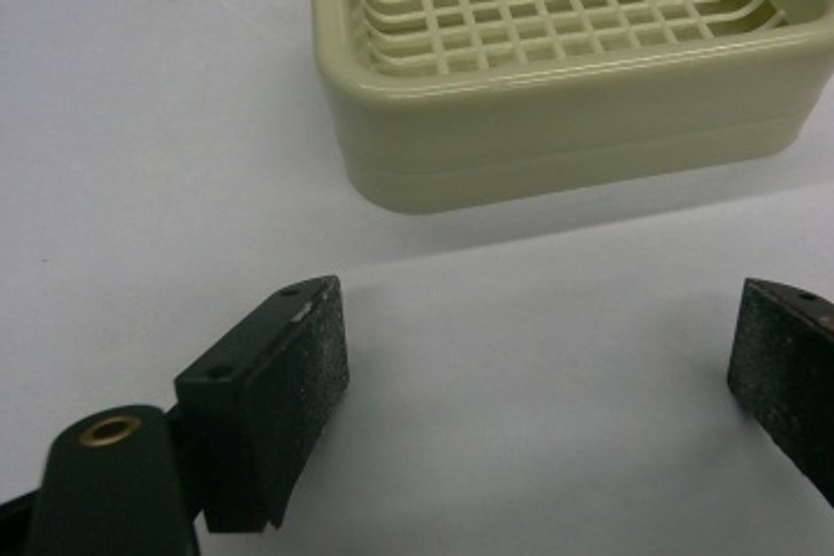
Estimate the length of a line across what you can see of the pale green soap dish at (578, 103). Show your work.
Physical span ≈ 11.1 cm
Edges: (332, 107), (811, 107)
Apparent span = 811 - 332 = 479 px
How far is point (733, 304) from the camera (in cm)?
10.9
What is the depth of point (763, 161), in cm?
12.8
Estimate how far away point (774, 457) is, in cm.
9.3
